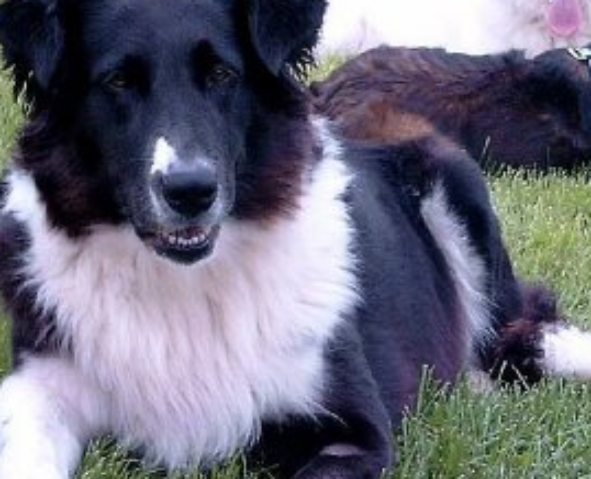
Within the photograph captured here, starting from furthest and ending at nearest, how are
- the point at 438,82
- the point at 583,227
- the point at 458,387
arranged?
the point at 438,82
the point at 583,227
the point at 458,387

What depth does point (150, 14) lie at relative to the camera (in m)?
2.98

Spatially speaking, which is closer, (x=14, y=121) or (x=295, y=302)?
(x=295, y=302)

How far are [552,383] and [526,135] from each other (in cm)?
243

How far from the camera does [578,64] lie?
622 centimetres

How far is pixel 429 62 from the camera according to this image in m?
6.14

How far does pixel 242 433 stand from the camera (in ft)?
10.0

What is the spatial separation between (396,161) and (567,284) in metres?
0.76

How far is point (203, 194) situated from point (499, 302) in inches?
52.5

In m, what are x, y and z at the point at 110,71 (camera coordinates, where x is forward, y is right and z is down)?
(2.92, -0.36, -0.33)

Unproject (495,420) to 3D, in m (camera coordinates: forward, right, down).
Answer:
(3.36, 0.46, 0.41)

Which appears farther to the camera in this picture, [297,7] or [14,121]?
[14,121]

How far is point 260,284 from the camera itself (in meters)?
3.11

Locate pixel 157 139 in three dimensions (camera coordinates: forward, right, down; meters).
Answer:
(2.83, -0.26, -0.19)

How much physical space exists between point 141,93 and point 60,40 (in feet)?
0.67

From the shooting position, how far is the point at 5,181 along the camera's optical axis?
3.42 m

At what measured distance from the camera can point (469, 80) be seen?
6.11m

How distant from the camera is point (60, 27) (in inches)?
117

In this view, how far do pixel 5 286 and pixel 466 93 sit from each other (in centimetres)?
320

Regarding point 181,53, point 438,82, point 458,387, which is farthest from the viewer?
point 438,82

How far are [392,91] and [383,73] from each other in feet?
0.48

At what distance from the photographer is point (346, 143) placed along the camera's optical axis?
3956 millimetres
